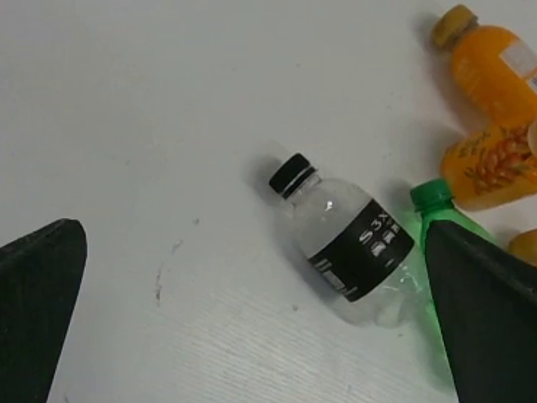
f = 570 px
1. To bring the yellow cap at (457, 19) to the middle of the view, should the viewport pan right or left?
right
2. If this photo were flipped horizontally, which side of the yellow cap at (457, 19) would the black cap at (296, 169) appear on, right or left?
right
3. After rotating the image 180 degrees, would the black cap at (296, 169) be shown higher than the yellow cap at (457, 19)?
yes
